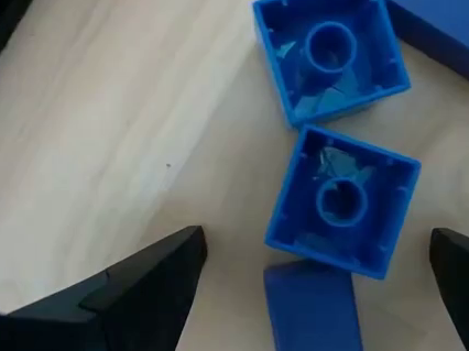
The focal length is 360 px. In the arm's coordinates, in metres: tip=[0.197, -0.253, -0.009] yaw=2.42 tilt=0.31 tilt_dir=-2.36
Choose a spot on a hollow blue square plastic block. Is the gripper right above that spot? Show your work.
Hollow blue square plastic block: at (341, 203)
Spot straight below the gripper: (316, 240)
Offset right in the picture ≈ 0.005 m
Offset up in the picture ≈ 0.012 m
Picture right, in the arm's axes = (cos(yaw), sin(yaw)) = (cos(2.42), sin(2.42)) = (-0.751, 0.661)
Picture up, in the arm's axes = (-sin(yaw), cos(yaw)) = (-0.661, -0.751)
Move = offset right × picture right + offset up × picture up = 0.005 × (-0.751, 0.661) + 0.012 × (-0.661, -0.751) = (-0.012, -0.006) m
Target = tip + move = (0.197, -0.253) + (-0.012, -0.006) = (0.185, -0.259) m
Distance to move = √((-0.012)² + (-0.006)²) = 0.013 m
Lined up (within 0.02 m)? 0.013 < 0.02, so yes
